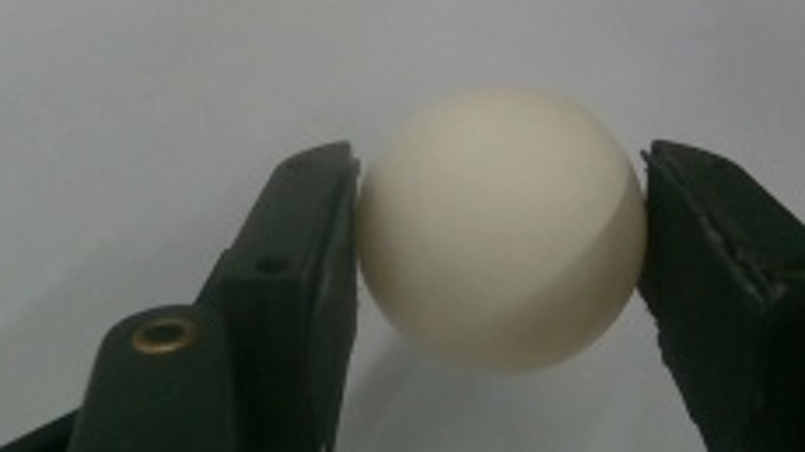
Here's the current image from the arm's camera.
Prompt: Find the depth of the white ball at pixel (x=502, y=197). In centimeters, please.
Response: 7.7 centimeters

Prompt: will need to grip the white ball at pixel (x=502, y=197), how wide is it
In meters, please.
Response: 0.033 meters

